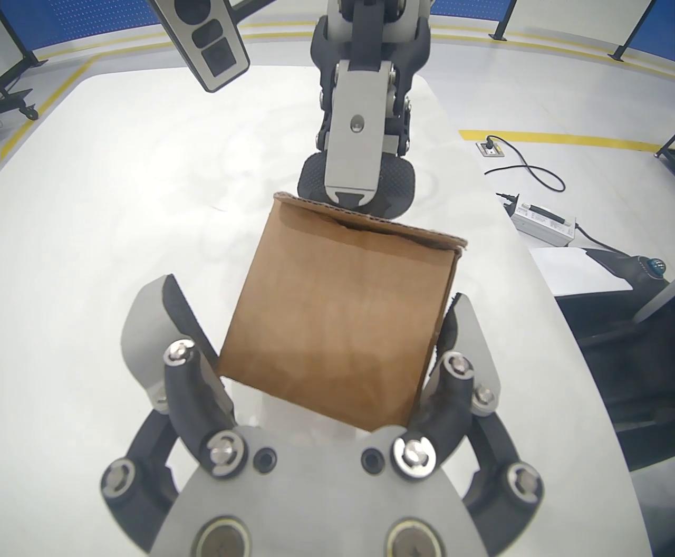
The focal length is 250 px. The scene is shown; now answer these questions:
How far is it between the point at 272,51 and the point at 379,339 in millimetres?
2608

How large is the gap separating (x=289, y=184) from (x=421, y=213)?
140mm

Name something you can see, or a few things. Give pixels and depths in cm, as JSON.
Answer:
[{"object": "carton", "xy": [341, 310], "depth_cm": 10.5}, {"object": "power brick", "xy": [542, 224], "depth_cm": 95.9}]

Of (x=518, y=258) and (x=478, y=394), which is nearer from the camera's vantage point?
(x=478, y=394)

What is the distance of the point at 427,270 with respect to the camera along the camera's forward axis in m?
0.108

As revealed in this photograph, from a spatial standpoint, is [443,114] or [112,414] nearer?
[112,414]

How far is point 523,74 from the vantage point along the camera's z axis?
182.7cm

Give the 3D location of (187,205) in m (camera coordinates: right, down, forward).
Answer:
(-0.133, -0.076, 0.246)

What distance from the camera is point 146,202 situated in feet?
0.811

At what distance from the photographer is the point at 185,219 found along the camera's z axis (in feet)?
0.778

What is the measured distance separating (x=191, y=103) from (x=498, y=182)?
4.455 feet

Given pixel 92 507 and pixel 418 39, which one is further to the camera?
pixel 92 507

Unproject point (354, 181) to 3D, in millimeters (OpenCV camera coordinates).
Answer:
(12, -39, 95)

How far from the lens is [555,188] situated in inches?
46.39

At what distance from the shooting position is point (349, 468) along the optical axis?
0.056 meters

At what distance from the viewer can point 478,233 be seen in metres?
0.246

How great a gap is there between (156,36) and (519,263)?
3292 millimetres

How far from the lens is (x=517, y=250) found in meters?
0.239
